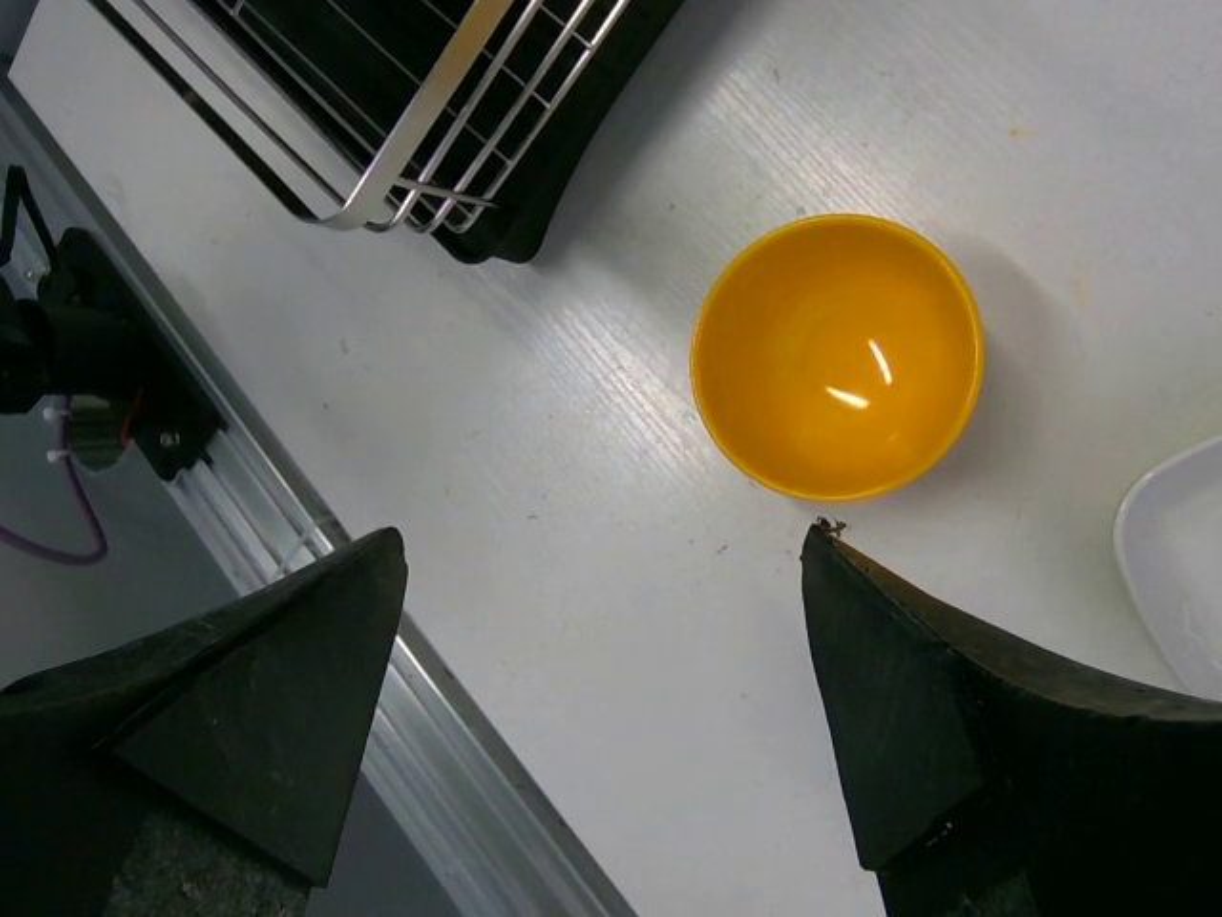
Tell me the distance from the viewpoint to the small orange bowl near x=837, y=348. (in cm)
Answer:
approx. 32.4 centimeters
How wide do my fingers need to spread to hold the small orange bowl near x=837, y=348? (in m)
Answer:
approx. 0.111 meters
